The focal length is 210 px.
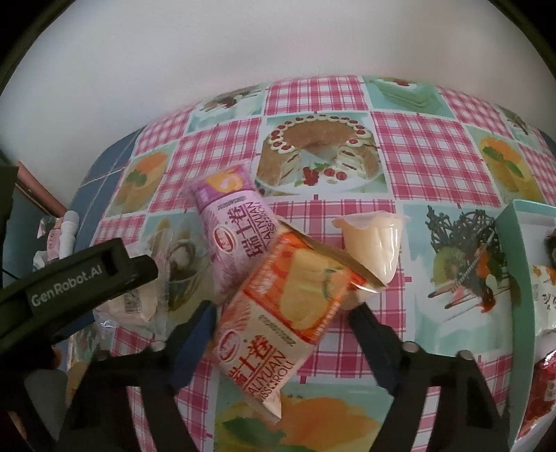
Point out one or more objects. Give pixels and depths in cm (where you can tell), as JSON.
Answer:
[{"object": "orange swiss-roll packet", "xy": [281, 319], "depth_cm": 8.7}, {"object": "teal box", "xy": [517, 278]}, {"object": "purple swiss-roll packet", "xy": [232, 229], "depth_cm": 12.1}, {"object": "pale jelly cup", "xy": [375, 243], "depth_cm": 10.3}]

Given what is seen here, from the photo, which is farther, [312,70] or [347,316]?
[312,70]

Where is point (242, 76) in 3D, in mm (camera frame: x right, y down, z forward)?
(-65, -277, 266)

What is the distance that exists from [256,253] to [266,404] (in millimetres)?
81

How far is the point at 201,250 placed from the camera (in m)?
0.163

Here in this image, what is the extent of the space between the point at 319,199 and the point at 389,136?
102 mm

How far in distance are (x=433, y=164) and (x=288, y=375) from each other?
195 millimetres

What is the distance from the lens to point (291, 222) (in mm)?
154

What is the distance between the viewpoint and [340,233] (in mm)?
142

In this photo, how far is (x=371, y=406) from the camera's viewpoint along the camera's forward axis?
0.089 metres

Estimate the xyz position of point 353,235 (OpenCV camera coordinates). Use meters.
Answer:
(0.036, -0.005, 0.103)

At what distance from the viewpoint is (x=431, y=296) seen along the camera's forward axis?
0.354ft

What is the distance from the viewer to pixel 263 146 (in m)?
0.197

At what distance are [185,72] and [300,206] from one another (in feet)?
1.135

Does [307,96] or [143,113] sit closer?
[307,96]

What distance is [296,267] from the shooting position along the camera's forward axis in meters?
0.091

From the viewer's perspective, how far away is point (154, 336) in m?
0.139

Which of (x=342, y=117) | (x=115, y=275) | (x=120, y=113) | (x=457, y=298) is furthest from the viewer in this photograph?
(x=120, y=113)
